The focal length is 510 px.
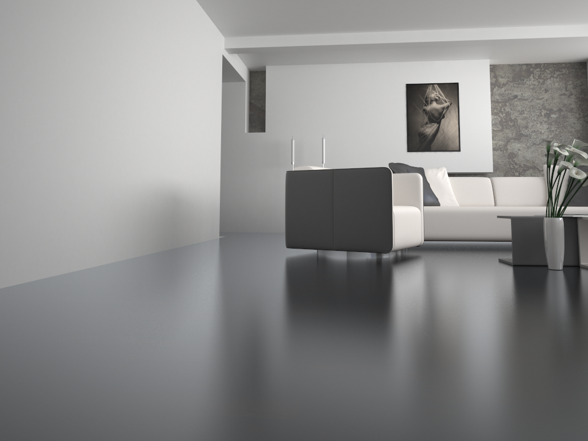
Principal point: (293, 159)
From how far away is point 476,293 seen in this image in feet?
7.18

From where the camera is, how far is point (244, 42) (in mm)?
6342

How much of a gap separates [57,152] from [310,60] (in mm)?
5050

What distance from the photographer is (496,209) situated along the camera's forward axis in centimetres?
476

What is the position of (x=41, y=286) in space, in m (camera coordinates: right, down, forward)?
(-1.18, 0.59, 2.36)

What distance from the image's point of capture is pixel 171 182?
14.7 feet

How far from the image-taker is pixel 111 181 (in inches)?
132

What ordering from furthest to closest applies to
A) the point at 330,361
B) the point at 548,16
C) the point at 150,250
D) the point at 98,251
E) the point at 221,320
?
the point at 548,16
the point at 150,250
the point at 98,251
the point at 221,320
the point at 330,361

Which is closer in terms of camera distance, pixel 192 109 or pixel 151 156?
pixel 151 156

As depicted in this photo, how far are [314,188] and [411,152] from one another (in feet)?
12.3

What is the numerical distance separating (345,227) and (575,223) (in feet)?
4.93

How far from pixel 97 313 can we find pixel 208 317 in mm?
404

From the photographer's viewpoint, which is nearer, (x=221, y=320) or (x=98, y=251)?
(x=221, y=320)

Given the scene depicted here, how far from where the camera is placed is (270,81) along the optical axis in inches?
300

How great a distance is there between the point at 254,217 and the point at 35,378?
20.9 feet

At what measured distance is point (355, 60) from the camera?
24.2 ft

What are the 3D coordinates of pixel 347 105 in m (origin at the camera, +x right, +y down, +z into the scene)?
(0.78, -0.80, 7.46)

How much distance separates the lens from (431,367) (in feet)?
3.86

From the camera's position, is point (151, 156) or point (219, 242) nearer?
point (151, 156)

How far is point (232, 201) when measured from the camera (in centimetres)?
752

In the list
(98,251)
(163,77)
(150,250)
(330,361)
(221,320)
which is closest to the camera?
(330,361)

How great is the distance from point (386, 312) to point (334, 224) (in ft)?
6.52

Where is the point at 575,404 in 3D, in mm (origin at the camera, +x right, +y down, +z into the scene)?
(533, 463, 957)
